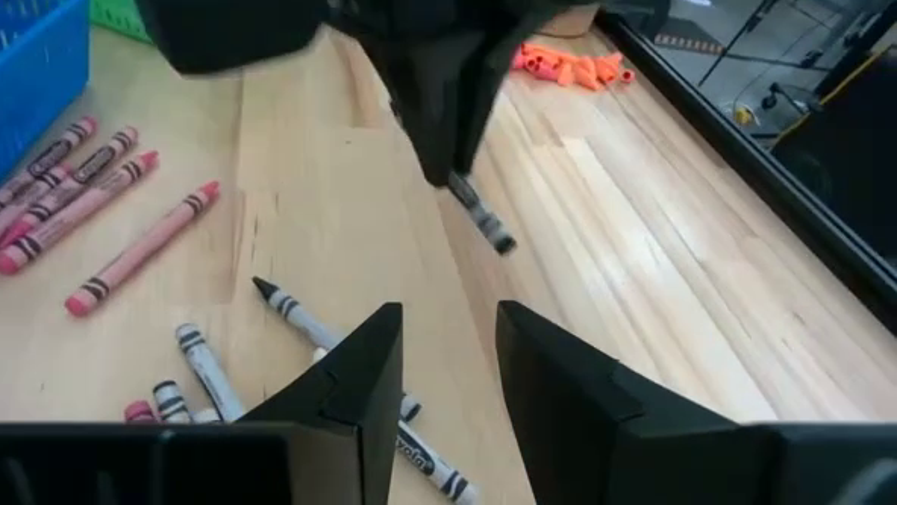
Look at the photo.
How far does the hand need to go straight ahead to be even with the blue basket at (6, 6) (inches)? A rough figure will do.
about 8 in
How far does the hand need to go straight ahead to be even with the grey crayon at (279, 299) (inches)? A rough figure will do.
about 4 in
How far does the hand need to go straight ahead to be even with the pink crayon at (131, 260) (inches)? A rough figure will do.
about 4 in
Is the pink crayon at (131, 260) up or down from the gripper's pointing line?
down
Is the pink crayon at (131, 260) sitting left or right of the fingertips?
left
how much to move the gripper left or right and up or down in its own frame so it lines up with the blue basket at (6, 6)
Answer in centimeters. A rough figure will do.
left: 23 cm, up: 8 cm
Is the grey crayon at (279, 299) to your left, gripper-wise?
yes
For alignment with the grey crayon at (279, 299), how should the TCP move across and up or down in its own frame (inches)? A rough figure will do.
left: 3 in, down: 2 in
